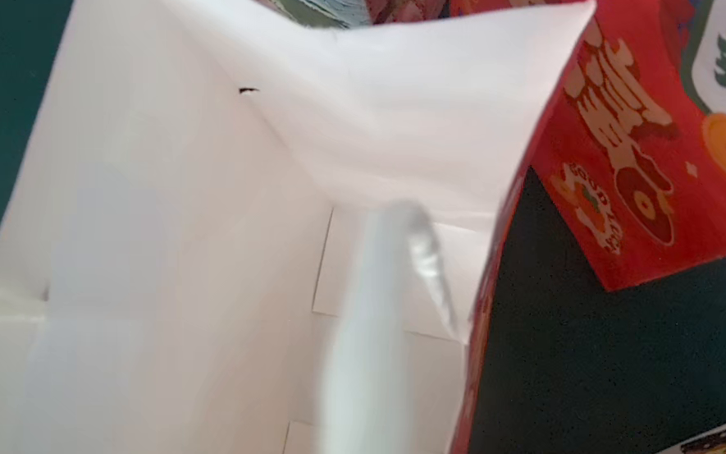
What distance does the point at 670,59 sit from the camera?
172 mm

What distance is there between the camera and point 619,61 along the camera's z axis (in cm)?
20.2

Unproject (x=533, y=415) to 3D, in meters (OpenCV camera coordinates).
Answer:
(0.111, 0.111, 0.345)

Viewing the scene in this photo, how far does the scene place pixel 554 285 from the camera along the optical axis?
14.09 inches

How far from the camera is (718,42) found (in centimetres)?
14.8

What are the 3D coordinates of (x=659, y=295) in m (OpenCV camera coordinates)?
(0.196, 0.042, 0.346)

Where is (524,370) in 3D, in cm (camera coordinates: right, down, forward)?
(10.7, 8.6, 35.1)

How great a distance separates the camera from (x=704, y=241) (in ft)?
0.691

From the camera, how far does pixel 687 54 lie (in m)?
0.163

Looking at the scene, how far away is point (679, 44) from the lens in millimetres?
164

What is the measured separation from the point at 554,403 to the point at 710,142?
0.704ft

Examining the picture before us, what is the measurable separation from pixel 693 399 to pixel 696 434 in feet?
0.065

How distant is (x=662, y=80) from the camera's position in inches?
7.18

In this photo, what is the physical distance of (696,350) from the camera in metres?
0.336
